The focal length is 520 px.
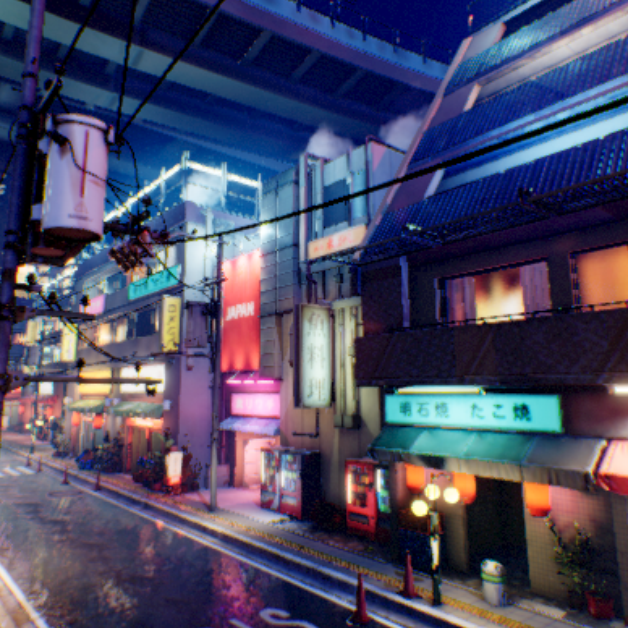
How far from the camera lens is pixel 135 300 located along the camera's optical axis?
2703 centimetres

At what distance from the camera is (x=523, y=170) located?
37.2ft

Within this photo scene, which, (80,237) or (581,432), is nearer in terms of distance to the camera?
(80,237)

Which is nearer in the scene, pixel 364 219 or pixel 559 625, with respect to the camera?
pixel 559 625

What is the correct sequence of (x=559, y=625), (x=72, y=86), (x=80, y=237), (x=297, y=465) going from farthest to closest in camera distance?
(x=72, y=86)
(x=297, y=465)
(x=559, y=625)
(x=80, y=237)

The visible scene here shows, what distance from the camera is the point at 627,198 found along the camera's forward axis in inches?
353

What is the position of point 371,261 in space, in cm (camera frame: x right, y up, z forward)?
(139, 135, 1303)

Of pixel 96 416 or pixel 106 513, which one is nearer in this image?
pixel 106 513

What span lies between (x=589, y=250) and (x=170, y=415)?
17777 mm

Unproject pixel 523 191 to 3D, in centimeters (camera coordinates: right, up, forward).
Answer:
(356, 213, 909)

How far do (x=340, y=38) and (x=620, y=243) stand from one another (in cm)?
2749

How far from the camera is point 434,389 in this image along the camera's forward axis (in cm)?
1195

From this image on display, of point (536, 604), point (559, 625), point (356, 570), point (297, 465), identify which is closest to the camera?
point (559, 625)

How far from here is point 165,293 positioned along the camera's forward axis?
79.8 feet

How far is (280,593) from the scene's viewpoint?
11389 mm

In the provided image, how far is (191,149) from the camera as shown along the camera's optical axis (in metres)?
45.7

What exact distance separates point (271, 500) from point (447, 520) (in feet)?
24.0

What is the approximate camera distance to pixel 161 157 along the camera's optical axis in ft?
153

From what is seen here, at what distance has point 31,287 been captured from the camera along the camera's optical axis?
7.15 m

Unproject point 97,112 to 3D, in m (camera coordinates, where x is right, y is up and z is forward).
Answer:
(-17.16, 16.01, 39.13)

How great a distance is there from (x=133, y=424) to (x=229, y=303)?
28.6ft

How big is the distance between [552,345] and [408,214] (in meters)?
5.25

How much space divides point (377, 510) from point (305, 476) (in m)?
3.32
